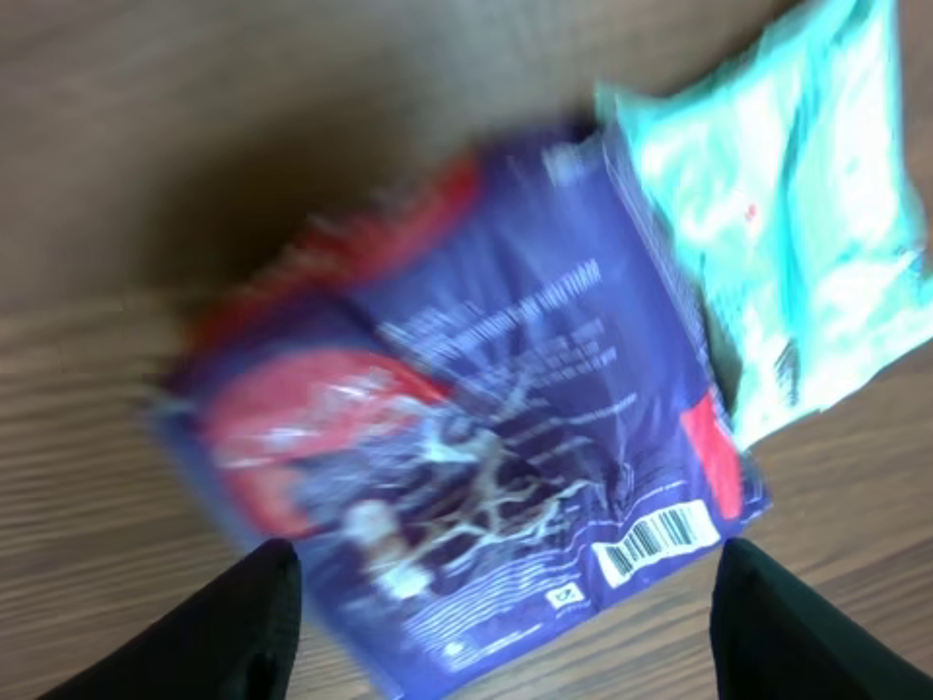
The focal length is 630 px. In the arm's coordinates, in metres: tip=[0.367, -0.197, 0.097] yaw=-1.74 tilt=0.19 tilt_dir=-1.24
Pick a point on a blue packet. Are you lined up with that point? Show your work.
Blue packet: at (440, 411)
Spot straight below the gripper: (457, 436)
Error right in the picture: about -0.004 m
Error up in the picture: about 0.005 m
Picture right, in the arm's axes = (cos(yaw), sin(yaw)) = (cos(-1.74), sin(-1.74)) = (-0.168, -0.986)
Picture up, in the arm's axes = (-sin(yaw), cos(yaw)) = (0.986, -0.168)
Move = error right * picture right + error up * picture up = -0.004 * (-0.168, -0.986) + 0.005 * (0.986, -0.168) = (0.006, 0.003) m
New position = tip + move = (0.367, -0.197) + (0.006, 0.003) = (0.373, -0.194) m
Length of the move = sqrt(0.006^2 + 0.003^2) = 0.007 m
Lined up (within 0.02 m)? 0.007 < 0.02, so yes
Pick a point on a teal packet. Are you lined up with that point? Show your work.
Teal packet: at (768, 152)
Spot straight below the gripper: (457, 436)
Error right in the picture: about 0.082 m
Error up in the picture: about 0.057 m
Picture right, in the arm's axes = (cos(yaw), sin(yaw)) = (cos(-1.74), sin(-1.74)) = (-0.168, -0.986)
Picture up, in the arm's axes = (-sin(yaw), cos(yaw)) = (0.986, -0.168)
Move = error right * picture right + error up * picture up = 0.082 * (-0.168, -0.986) + 0.057 * (0.986, -0.168) = (0.042, -0.090) m
New position = tip + move = (0.367, -0.197) + (0.042, -0.090) = (0.409, -0.287) m
Length of the move = sqrt(0.042^2 + (-0.090)^2) = 0.099 m
Lined up (within 0.02 m)? 0.099 >= 0.02, so no
